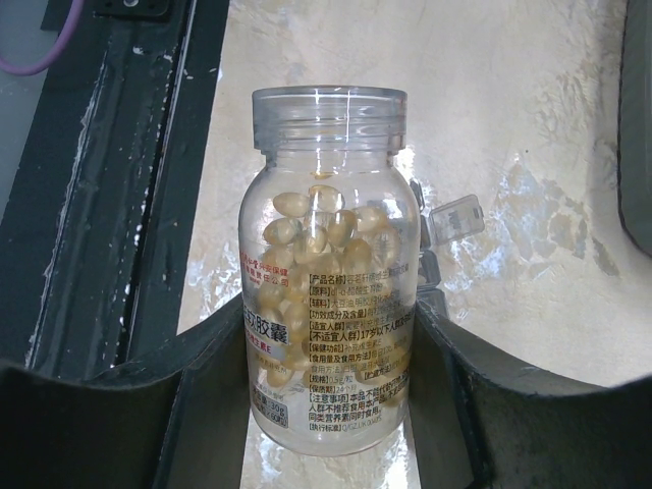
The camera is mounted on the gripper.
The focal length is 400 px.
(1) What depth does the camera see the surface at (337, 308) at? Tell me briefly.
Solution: Close to 3.8 in.
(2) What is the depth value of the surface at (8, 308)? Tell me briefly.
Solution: 11.7 in, roughly.
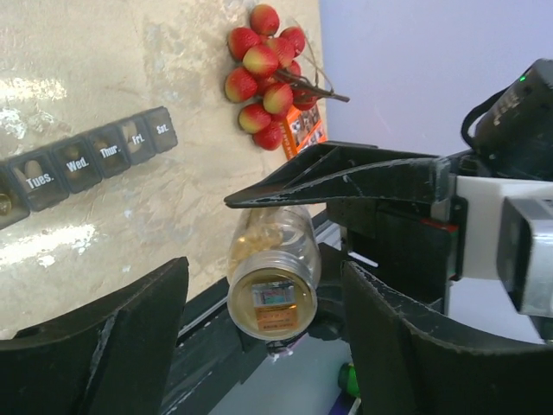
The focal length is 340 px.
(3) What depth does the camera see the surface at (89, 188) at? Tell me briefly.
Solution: Close to 10.4 in.
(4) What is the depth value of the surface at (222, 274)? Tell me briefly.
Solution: 17.2 in, roughly.
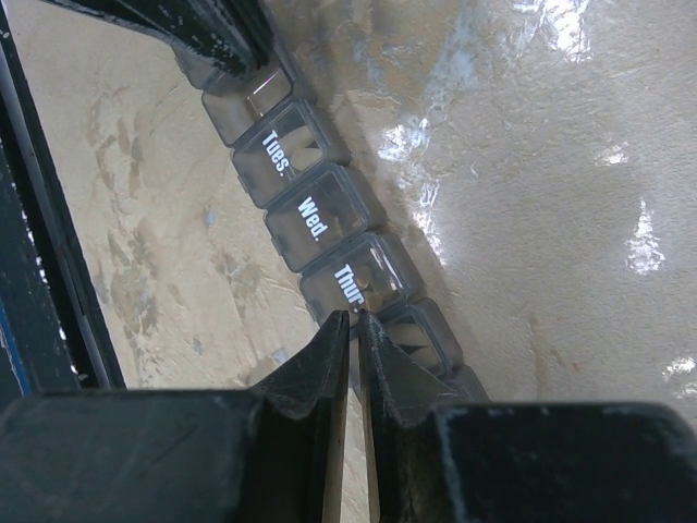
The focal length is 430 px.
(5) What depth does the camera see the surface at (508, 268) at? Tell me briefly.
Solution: Close to 5.9 in.
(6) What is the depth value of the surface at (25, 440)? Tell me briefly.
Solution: 1.3 in, roughly.
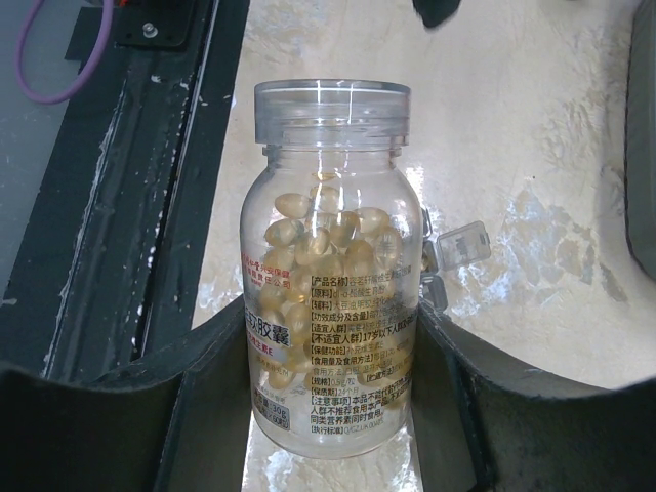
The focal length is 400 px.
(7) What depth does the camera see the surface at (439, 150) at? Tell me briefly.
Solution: Close to 13.9 in.
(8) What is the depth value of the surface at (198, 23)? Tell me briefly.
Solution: 15.8 in, roughly.
